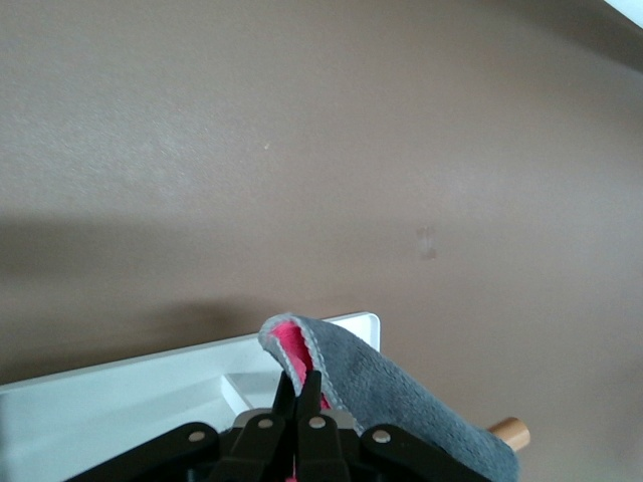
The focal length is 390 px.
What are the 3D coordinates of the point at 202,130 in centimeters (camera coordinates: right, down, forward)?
(-7.1, -6.7, 22.5)

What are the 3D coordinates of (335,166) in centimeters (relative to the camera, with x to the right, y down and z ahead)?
(0.7, -5.6, 27.6)

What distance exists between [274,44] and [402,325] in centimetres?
23.4

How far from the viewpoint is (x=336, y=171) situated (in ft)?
0.907

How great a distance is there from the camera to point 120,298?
8.33 inches

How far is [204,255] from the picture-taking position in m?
0.234

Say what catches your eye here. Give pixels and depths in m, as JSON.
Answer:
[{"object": "white tray", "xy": [122, 403], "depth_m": 0.217}, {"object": "cloth", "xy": [402, 386], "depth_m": 0.161}]

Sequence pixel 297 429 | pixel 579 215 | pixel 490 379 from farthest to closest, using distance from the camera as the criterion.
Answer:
pixel 579 215
pixel 490 379
pixel 297 429

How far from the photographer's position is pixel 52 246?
0.632 feet

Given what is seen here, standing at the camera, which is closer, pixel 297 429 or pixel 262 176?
pixel 297 429

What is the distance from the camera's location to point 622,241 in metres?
0.547

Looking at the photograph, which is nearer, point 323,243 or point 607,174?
point 323,243

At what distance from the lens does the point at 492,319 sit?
0.399 metres

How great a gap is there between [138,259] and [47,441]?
0.103 meters

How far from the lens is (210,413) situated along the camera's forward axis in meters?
0.245

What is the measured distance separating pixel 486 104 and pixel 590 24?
0.202 meters

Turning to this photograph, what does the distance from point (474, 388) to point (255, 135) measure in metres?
0.330

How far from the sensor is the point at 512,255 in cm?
40.5
